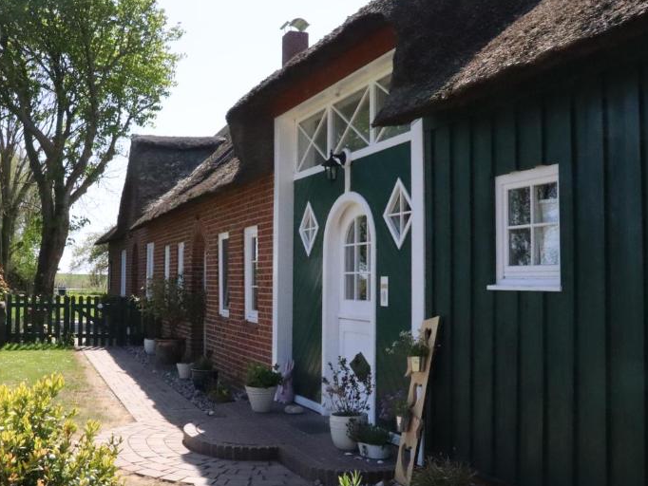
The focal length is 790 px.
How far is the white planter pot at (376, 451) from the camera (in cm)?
677.7
